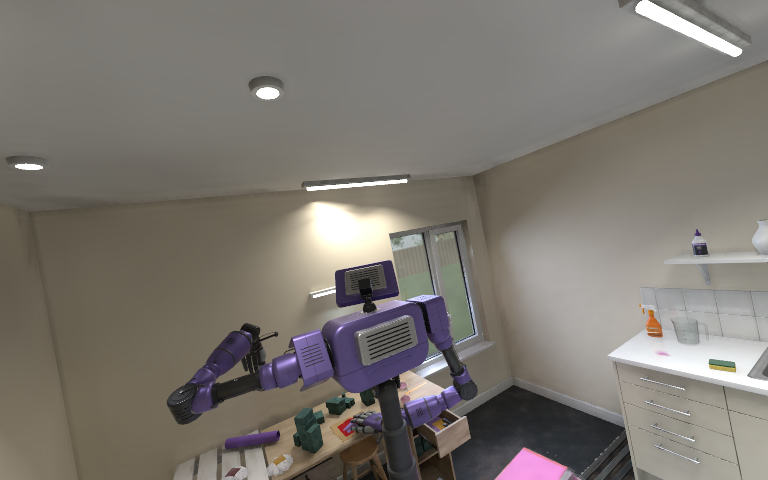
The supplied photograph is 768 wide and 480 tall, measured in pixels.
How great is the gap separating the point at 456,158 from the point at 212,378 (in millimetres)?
2225

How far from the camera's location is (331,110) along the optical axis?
122.3cm

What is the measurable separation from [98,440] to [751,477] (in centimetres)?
360.5

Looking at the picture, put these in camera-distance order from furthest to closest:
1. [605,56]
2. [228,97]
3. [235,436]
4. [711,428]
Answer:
[235,436]
[711,428]
[605,56]
[228,97]

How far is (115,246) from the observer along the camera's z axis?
6.314ft

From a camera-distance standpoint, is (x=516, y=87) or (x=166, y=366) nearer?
(x=516, y=87)

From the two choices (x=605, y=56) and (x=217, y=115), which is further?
(x=605, y=56)

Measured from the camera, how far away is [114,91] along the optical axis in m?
0.855

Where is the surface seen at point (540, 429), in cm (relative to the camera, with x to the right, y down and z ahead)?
(141.2, 170.9, 268.4)

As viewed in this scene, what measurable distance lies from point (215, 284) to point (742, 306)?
345.1cm

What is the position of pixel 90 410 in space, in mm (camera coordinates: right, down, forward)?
(-1772, 1029, 1796)

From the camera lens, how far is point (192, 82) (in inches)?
34.70

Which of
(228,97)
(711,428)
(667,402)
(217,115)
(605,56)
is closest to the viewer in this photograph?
(228,97)

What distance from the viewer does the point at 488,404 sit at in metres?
3.199

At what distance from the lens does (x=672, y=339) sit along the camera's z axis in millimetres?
2013

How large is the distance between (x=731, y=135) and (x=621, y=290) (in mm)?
1207

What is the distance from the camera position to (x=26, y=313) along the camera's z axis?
1571mm

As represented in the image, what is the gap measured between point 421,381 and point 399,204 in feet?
5.315

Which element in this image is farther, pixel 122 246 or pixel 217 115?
pixel 122 246

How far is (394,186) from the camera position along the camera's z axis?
9.786 ft

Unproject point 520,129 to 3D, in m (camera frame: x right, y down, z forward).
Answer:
(0.923, -0.747, 2.012)

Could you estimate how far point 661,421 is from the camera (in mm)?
1804

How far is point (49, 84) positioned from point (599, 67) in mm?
1927
